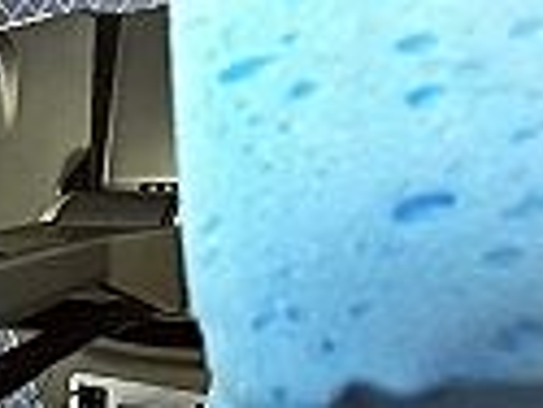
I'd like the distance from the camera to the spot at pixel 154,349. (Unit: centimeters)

Roughly 39.2 cm from the viewpoint.

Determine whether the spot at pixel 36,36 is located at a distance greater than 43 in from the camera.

no

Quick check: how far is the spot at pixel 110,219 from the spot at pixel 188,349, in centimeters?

roughly 15.7 cm

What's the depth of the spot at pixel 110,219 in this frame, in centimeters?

The spot at pixel 110,219 sits about 34.8 cm away.

